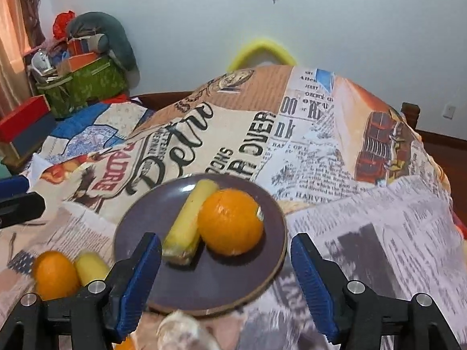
> A curtain is lowered over the photo from its top edge. Which of the orange at (230, 218) or the peeled pomelo wedge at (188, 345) gets covered first? Answer in JSON.
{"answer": "the orange"}
> If the gripper ignored the item closer to the image's bottom edge, which of the orange at (230, 218) or the peeled pomelo wedge would it pick? Answer in JSON.
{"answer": "the orange"}
